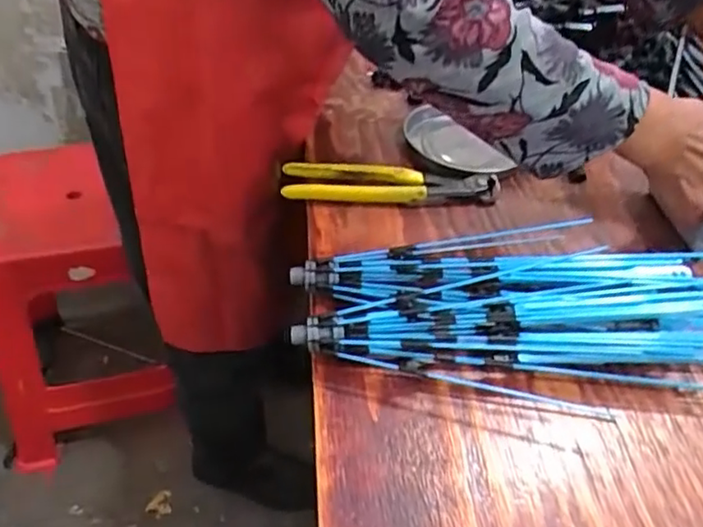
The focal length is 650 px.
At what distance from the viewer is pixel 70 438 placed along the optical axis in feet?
4.143

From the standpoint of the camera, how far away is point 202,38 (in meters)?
0.560

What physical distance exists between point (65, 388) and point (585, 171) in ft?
2.906

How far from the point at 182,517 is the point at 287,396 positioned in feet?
0.944

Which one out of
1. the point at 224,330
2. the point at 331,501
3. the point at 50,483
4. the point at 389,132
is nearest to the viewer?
the point at 331,501

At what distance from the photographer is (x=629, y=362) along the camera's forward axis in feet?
1.567

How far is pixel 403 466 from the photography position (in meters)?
0.410

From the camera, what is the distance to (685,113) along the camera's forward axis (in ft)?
1.674

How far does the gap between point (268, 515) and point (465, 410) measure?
0.865 meters

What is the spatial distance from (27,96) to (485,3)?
158.5 cm

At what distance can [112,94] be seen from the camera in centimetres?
64.3

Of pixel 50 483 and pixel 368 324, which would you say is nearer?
pixel 368 324

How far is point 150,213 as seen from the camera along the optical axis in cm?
70.1

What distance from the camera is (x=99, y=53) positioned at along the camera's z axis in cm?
61.0

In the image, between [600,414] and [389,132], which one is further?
[389,132]

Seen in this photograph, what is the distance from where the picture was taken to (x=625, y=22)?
88.7 centimetres

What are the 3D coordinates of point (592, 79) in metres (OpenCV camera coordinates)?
(0.177, -0.135, 0.476)

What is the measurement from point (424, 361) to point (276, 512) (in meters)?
0.862

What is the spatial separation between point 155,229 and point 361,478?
425mm

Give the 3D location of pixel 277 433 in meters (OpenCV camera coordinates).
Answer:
(-0.149, 0.340, 1.299)

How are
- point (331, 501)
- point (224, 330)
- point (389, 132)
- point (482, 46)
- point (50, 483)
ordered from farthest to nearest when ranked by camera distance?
point (50, 483) → point (224, 330) → point (389, 132) → point (482, 46) → point (331, 501)

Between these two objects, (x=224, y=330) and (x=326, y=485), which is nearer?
(x=326, y=485)

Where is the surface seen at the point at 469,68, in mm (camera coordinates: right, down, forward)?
(82, -135, 450)
